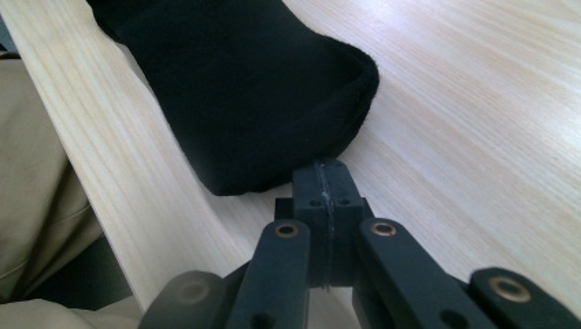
What distance is the spot at pixel (307, 23) from the camera at?
[a] 16.1 cm
[b] 8.2 cm
[c] 5.8 cm
[d] 11.5 cm
[a] 16.1 cm
How far is the spot at pixel (292, 70) located from the spot at pixel (307, 23)?
[a] 1.4 cm
[b] 2.8 cm
[c] 5.5 cm
[c] 5.5 cm
What's the distance from my viewpoint to the spot at pixel (206, 195)?
[a] 11.8 cm
[b] 85.2 cm
[c] 44.0 cm
[d] 22.7 cm
[a] 11.8 cm
Quick one: the spot at pixel (277, 280) or the spot at pixel (292, 70), which is farther out from the camera?
[a] the spot at pixel (292, 70)
[b] the spot at pixel (277, 280)
[a] the spot at pixel (292, 70)
Compute the depth of the spot at pixel (188, 181) in camera coordinates.
[a] 6.8 cm
[b] 12.0 cm
[b] 12.0 cm
So how far away from us is the spot at pixel (552, 151) in this picture?
[a] 22.4 cm
[b] 11.8 cm
[c] 6.2 cm
[d] 3.3 cm
[b] 11.8 cm
What's the distance from my viewpoint to the spot at pixel (533, 177)?
[a] 2.7 cm
[b] 5.5 cm
[c] 11.3 cm
[d] 1.3 cm
[c] 11.3 cm
